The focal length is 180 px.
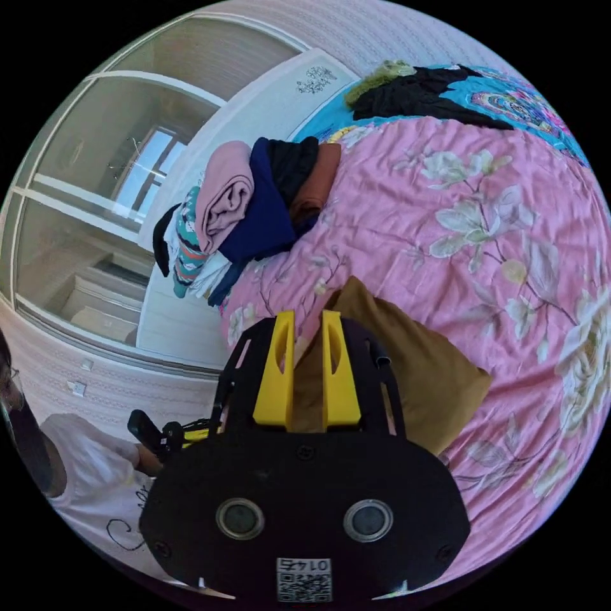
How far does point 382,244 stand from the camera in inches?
11.23

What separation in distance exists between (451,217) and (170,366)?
2202mm

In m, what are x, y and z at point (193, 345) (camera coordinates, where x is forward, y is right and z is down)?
(1.539, -1.082, 0.339)

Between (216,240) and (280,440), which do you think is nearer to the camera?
(280,440)

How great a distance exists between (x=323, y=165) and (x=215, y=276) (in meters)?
0.621

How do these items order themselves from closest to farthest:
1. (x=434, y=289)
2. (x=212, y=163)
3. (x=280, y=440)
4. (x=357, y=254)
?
1. (x=280, y=440)
2. (x=434, y=289)
3. (x=357, y=254)
4. (x=212, y=163)

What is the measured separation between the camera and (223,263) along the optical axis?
671 millimetres

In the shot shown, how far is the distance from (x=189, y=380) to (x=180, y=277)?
148.5cm

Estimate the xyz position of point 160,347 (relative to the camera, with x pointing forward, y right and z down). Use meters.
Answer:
(1.352, -1.364, 0.353)

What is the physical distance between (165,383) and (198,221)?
1.724 m

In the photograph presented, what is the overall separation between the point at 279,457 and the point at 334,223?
1.425 feet

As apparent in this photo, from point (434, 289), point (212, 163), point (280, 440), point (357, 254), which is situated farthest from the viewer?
point (212, 163)

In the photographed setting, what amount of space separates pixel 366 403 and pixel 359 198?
421 mm

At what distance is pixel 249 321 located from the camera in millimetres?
524

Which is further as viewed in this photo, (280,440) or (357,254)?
(357,254)

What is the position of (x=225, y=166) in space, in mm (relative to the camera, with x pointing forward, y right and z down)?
(357, -207, -385)

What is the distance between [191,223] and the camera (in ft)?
1.608

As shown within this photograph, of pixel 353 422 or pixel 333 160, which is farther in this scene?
pixel 333 160

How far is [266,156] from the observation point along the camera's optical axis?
366 millimetres

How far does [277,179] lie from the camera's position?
384 mm

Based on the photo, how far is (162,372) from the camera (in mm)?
1408

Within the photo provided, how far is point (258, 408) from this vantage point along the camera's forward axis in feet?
0.203

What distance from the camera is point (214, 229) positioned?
447mm
